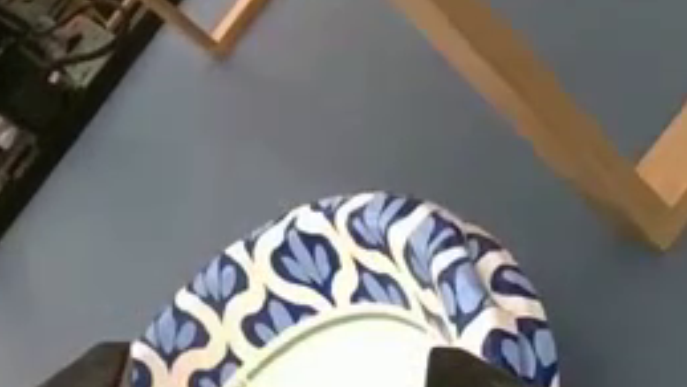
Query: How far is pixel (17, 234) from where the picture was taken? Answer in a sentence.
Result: The depth is 66.2 cm.
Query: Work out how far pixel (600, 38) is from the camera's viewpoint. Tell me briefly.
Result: 30.8 cm or so.
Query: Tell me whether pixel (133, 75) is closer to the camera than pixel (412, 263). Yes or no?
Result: no
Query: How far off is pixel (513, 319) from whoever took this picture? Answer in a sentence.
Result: It's about 18.3 cm away.
